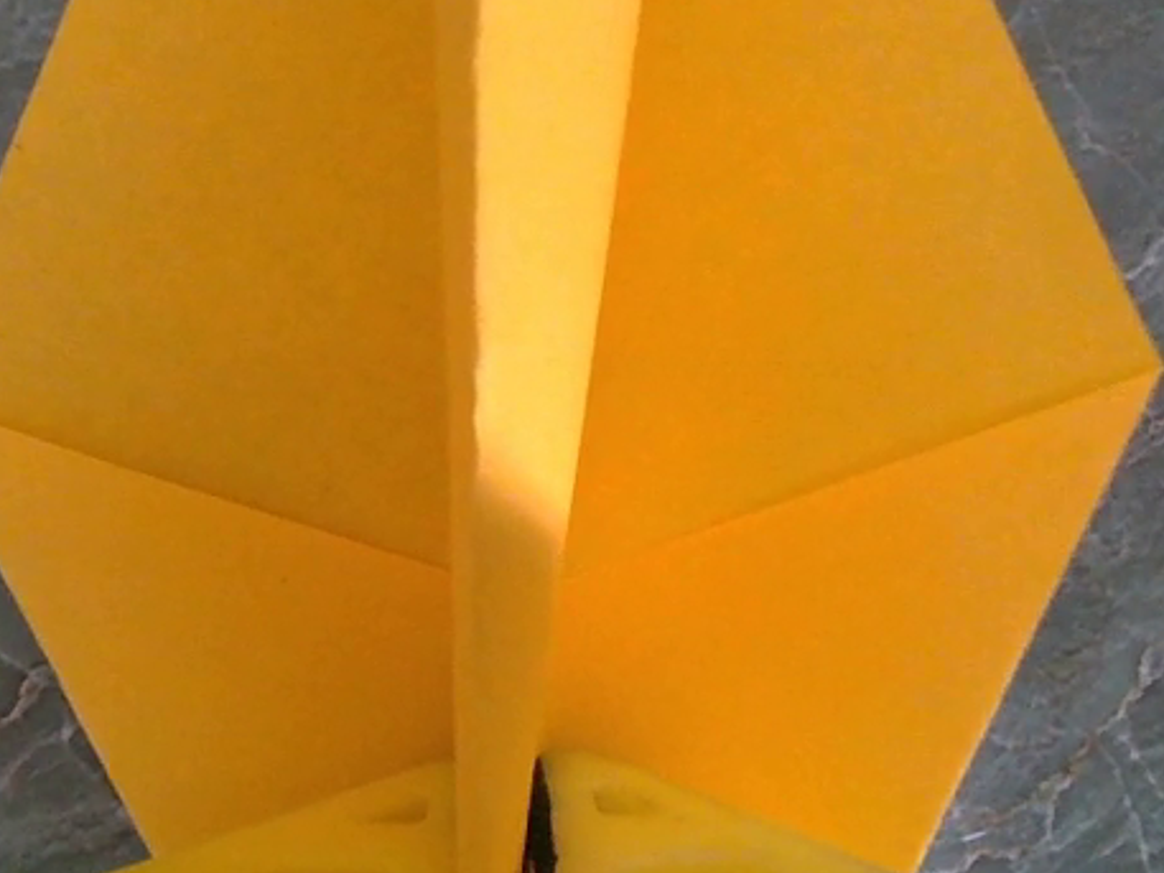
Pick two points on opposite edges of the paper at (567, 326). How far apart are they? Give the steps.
Real span ≈ 9.6 cm
Edge pixels: (11, 586), (1038, 107)
Span in pixels = √((1038 − 11)² + (586 − 107)²) = 1133 px
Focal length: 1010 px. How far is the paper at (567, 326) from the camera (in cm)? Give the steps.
Depth = focal length × real span ÷ span in pixels = 1010 × 9.6 ÷ 1133 = 8.6 cm
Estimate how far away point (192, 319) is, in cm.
8.0
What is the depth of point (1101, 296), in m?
0.087
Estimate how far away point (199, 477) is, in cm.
7.9
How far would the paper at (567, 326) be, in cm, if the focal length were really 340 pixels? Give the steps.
Depth = focal length × real span ÷ span in pixels = 340 × 9.6 ÷ 1133 = 2.9 cm
